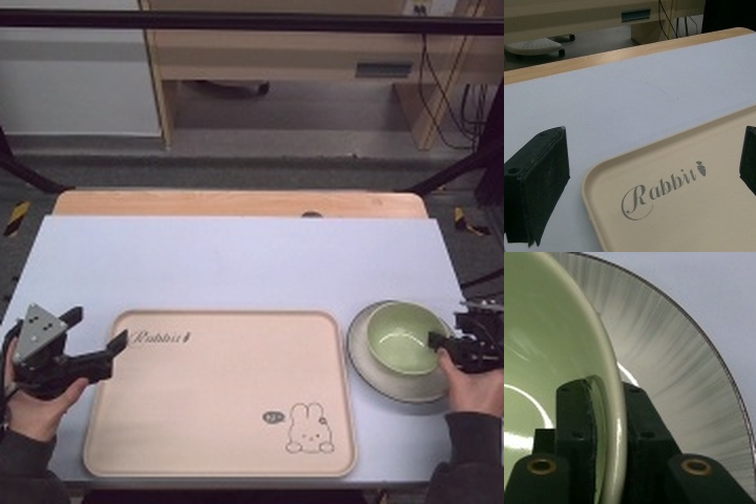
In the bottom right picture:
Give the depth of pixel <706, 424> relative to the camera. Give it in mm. Approximately 127 millimeters
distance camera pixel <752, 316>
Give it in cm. Approximately 16.3 centimeters
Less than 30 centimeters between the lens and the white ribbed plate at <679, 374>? Yes
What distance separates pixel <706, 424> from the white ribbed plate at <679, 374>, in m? Approximately 0.020 meters
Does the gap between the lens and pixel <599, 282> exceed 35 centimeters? No
